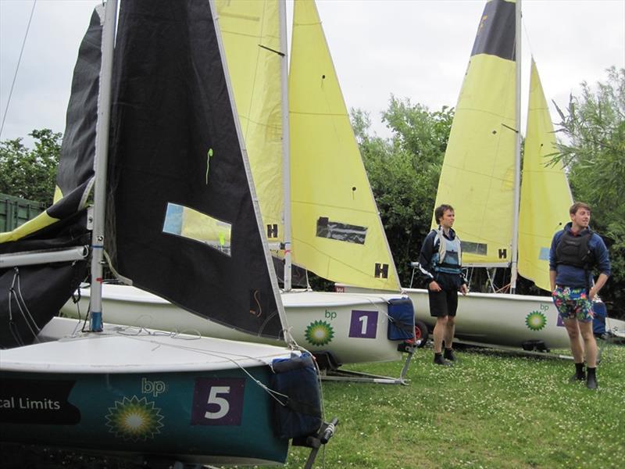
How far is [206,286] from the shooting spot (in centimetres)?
344

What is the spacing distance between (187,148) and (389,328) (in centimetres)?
286

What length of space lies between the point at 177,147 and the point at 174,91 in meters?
0.30

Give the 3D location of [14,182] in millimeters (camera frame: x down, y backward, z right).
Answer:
(-379, -4805, -2172)

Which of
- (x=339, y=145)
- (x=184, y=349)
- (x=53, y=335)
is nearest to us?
(x=184, y=349)

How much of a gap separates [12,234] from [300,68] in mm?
4667

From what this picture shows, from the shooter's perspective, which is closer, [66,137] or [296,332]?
[66,137]

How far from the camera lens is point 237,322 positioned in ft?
11.1

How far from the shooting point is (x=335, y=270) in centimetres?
695

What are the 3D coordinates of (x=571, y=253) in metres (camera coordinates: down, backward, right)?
(0.17, -5.98, 2.35)

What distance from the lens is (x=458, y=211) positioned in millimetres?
9875

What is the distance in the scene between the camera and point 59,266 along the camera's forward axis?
3.44 metres

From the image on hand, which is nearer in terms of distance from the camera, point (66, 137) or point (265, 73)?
point (66, 137)

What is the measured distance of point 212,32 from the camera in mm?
3557

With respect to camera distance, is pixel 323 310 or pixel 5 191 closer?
pixel 5 191

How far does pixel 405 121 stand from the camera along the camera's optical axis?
2283 cm

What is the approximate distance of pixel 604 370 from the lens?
7.06 metres

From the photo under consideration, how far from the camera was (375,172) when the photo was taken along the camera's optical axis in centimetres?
1642

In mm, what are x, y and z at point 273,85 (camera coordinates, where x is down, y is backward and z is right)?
(-1610, -7133, -418)

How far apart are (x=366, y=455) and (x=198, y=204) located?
1.72 meters

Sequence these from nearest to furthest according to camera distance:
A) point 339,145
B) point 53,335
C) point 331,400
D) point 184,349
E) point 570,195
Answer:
point 184,349 → point 53,335 → point 331,400 → point 339,145 → point 570,195

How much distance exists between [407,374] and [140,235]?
366cm

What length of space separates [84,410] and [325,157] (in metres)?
4.75
